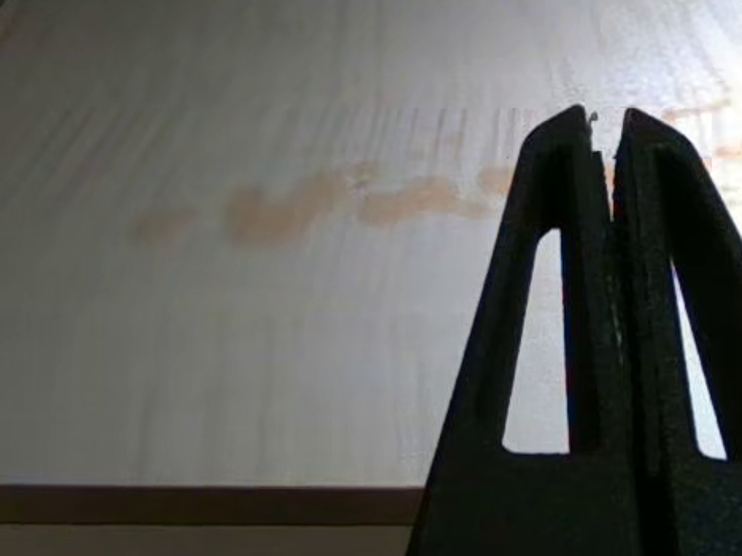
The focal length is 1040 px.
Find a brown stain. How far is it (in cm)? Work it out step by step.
Position in the image: (272, 221)
Edges: (225, 224), (346, 196)
Apparent size = √((346 − 225)² + (224 − 196)²) = 124 px
True size ≈ 4.8 cm
Depth = focal length × true size ÷ apparent size = 1040 × 4.8 ÷ 124 = 40.3 cm
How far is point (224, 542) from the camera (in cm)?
32.3
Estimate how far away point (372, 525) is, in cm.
31.9
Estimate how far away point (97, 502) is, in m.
0.313
